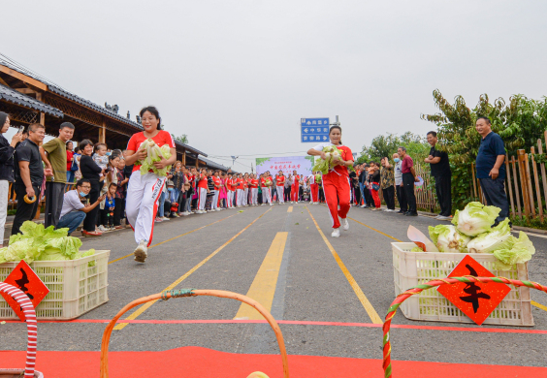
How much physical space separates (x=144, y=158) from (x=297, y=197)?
26.2m

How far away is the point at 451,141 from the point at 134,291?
983 centimetres

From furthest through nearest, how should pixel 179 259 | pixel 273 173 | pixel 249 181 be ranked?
pixel 273 173
pixel 249 181
pixel 179 259

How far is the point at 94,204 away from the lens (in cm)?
681

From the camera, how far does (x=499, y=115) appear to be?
378 inches

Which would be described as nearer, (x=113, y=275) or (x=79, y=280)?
(x=79, y=280)

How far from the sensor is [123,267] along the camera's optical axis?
15.2 ft

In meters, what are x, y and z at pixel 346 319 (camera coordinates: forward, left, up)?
(2.71, -0.56, -1.01)

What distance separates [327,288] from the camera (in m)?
3.59

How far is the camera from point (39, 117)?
36.8ft

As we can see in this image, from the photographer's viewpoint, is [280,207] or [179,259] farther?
[280,207]

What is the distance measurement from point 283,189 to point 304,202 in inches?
88.0

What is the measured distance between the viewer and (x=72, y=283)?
2.74m

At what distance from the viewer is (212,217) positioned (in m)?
14.0

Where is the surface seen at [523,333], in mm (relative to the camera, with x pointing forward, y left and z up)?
(2427, -1688, -989)

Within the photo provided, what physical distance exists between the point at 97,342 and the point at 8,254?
1.19m

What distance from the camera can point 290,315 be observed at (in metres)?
2.81

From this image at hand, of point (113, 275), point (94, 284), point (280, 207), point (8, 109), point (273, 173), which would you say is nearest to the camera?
point (94, 284)

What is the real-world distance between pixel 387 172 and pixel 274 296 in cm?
1333

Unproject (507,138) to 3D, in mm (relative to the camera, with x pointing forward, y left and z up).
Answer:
(9217, -5828, 1243)

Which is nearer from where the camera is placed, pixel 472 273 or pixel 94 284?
pixel 472 273

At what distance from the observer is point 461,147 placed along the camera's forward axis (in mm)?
10108

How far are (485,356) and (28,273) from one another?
3.29m
